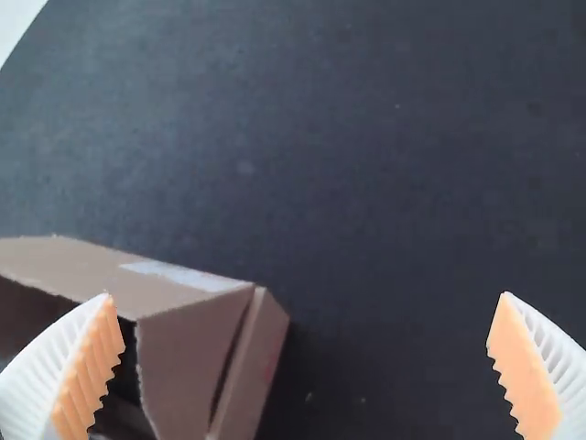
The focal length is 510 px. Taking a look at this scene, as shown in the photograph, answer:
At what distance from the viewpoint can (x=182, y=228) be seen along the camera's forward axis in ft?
1.40

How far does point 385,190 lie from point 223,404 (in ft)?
0.72

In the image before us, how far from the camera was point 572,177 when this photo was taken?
0.38 m

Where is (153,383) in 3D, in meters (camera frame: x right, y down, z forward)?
(-0.065, 0.068, 0.208)

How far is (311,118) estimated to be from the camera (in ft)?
1.47

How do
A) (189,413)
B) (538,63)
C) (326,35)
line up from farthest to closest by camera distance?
(326,35)
(538,63)
(189,413)

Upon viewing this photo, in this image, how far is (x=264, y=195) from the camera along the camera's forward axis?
42.6cm

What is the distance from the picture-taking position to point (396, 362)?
0.35 m

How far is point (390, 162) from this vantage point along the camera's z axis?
41.7cm

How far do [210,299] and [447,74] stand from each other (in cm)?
32.5

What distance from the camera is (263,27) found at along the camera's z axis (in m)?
0.51

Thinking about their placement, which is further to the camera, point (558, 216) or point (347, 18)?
point (347, 18)

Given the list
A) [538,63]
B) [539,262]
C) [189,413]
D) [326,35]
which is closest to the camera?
[189,413]

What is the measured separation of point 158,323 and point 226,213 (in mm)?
224

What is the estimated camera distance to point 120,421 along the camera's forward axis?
33.3 centimetres

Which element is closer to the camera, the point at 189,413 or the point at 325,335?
the point at 189,413

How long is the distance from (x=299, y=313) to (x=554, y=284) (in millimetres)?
205

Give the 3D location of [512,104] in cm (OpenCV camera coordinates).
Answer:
(19.8, -11.8, 41.9)

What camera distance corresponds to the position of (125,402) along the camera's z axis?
0.34 metres

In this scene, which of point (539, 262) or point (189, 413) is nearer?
point (189, 413)

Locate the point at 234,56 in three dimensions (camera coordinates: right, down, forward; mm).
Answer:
(-68, -183, 499)

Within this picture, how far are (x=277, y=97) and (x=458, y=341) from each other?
0.28 m

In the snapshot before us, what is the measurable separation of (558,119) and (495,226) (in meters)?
0.14
